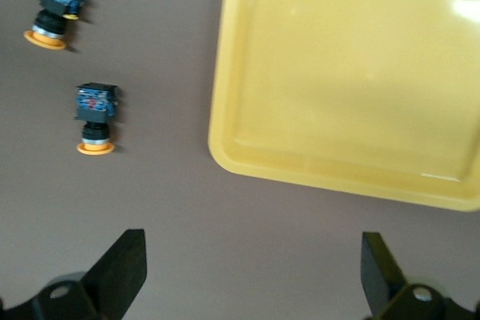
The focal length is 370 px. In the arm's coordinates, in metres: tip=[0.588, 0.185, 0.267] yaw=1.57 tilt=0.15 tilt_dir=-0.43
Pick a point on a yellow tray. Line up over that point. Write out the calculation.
Yellow tray: at (260, 160)
Spot straight below the gripper: (283, 100)
Error right in the picture ~ -0.027 m
Error up in the picture ~ -0.069 m
Picture right, in the arm's axes = (cos(yaw), sin(yaw)) = (cos(1.57), sin(1.57)) = (0.001, 1.000)
Picture up, in the arm's axes = (-sin(yaw), cos(yaw)) = (-1.000, 0.001)
Move = error right * picture right + error up * picture up = -0.027 * (0.001, 1.000) + (-0.069) * (-1.000, 0.001) = (0.069, -0.027) m
New position = tip + move = (0.588, 0.185) + (0.069, -0.027) = (0.657, 0.158) m
Distance to move = sqrt(0.069**2 + (-0.027)**2) = 0.074 m
Lined up before the move (within 0.02 m)? 0.074 >= 0.02, so no
